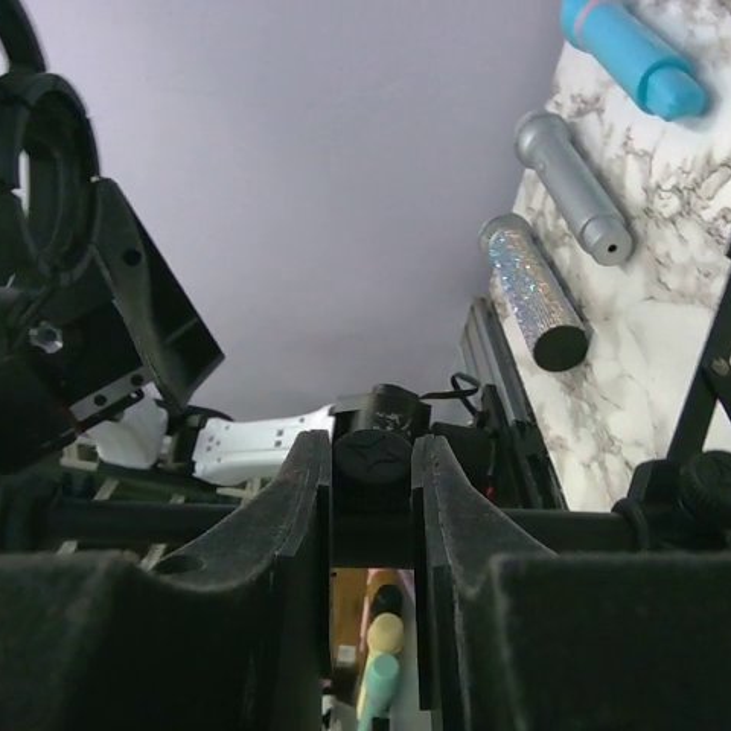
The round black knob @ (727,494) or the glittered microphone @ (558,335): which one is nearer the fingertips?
round black knob

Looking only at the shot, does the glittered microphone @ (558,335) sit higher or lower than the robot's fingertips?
higher

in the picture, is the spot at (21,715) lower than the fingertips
yes

